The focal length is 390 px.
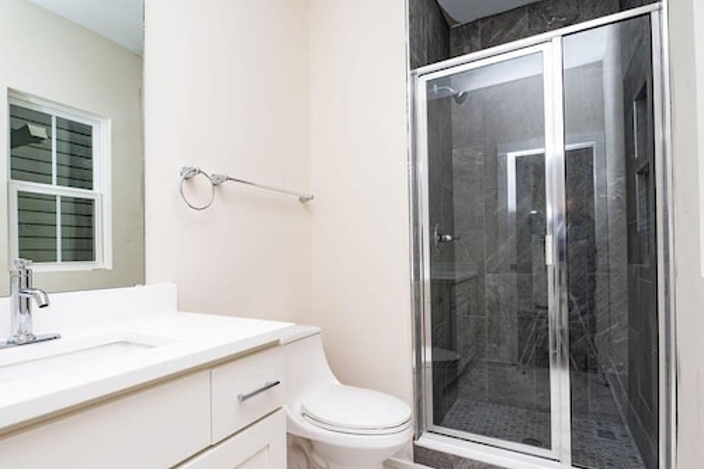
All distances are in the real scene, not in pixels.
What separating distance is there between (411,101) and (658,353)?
146 centimetres

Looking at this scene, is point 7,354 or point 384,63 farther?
point 384,63

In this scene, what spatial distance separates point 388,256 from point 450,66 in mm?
971

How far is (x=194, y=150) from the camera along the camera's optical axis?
1.47 metres

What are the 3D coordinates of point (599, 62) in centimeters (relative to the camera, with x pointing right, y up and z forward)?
(106, 74, 170)

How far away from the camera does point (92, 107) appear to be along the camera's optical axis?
3.94ft

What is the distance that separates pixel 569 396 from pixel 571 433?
15 centimetres

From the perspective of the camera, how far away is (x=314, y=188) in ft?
6.96

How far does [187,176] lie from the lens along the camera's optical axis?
1412 mm

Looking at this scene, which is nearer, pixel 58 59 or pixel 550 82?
pixel 58 59

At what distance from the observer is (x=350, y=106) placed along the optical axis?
204 centimetres

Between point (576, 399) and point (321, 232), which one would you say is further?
point (321, 232)

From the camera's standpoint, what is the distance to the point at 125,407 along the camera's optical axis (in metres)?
0.64

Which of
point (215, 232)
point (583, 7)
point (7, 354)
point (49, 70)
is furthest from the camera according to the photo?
point (583, 7)

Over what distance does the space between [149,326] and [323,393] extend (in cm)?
77

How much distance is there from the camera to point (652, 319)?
1.47 metres

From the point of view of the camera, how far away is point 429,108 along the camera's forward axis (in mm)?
1970

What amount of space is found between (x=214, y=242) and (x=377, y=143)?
3.05ft

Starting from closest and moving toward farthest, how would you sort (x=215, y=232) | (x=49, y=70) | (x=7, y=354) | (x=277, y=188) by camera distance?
(x=7, y=354)
(x=49, y=70)
(x=215, y=232)
(x=277, y=188)

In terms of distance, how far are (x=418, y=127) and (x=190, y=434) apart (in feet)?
5.36

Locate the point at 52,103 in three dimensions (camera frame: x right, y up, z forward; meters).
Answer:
(-0.84, 0.37, 1.11)

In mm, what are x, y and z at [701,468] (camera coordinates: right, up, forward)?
(1032, -691, 1109)

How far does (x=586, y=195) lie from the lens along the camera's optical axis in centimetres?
172
